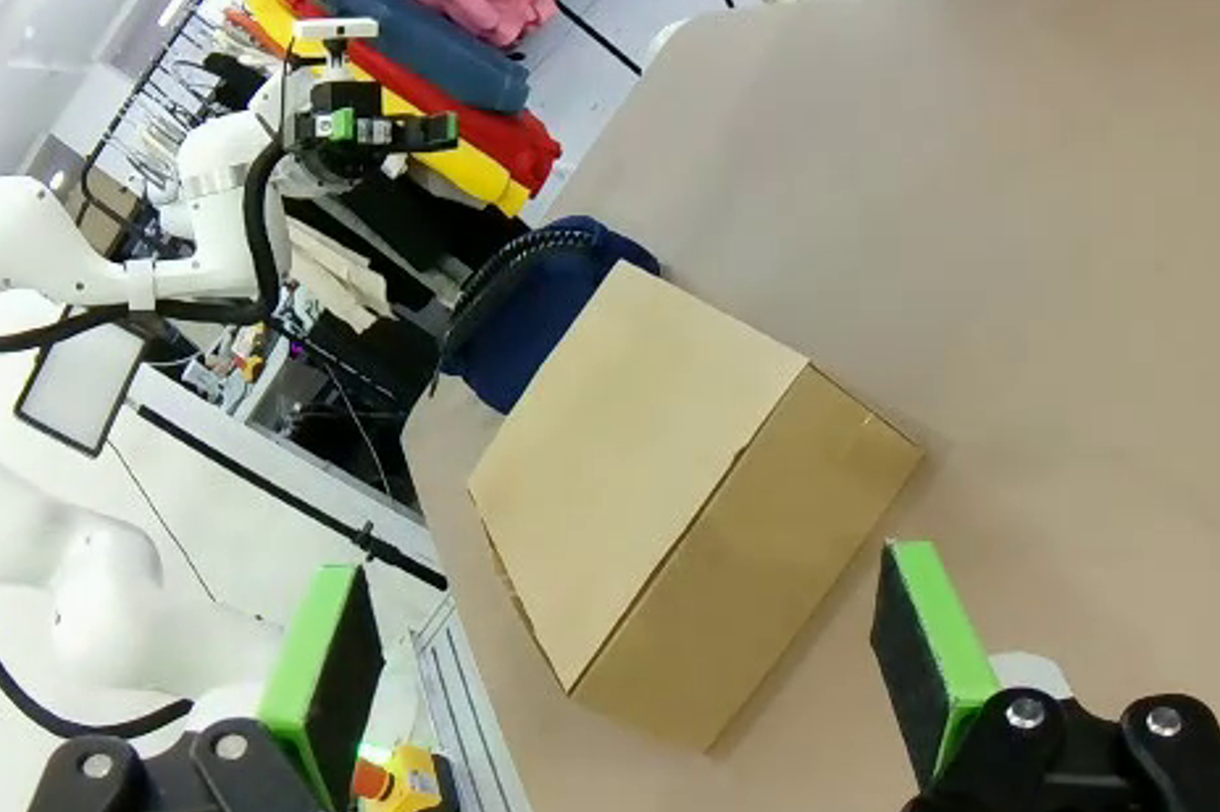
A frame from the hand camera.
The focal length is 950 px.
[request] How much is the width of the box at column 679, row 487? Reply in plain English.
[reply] About 6.9 inches, judging by the image.
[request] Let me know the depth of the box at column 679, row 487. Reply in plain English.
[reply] The box at column 679, row 487 sits about 16.3 inches away.
